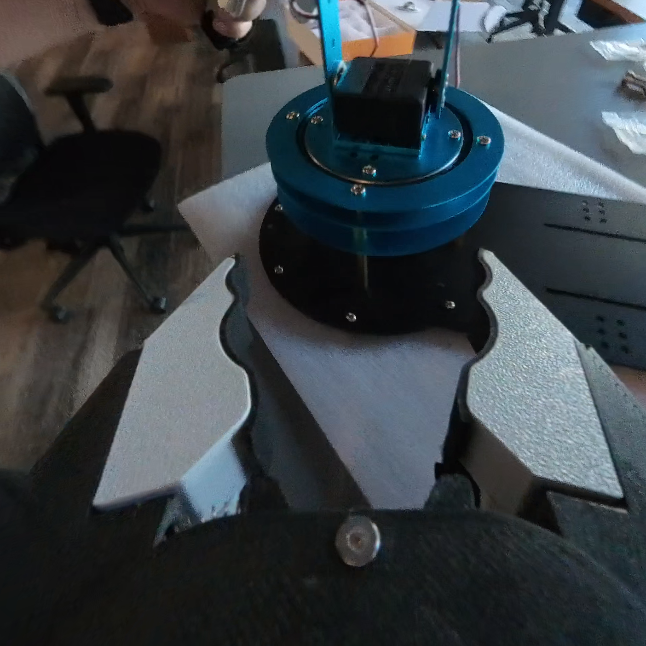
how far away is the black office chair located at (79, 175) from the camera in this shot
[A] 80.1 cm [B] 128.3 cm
[B] 128.3 cm
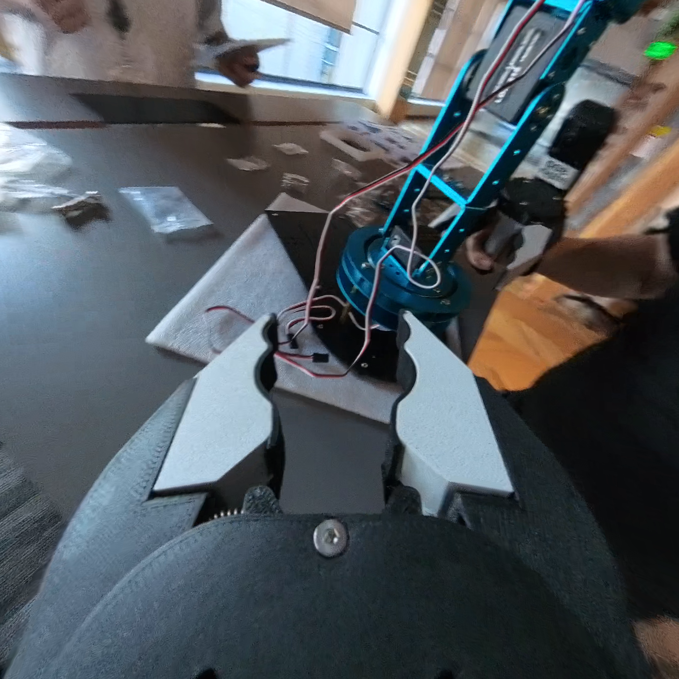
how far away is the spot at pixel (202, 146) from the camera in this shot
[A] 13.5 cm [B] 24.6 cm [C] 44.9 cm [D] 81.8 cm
[C] 44.9 cm
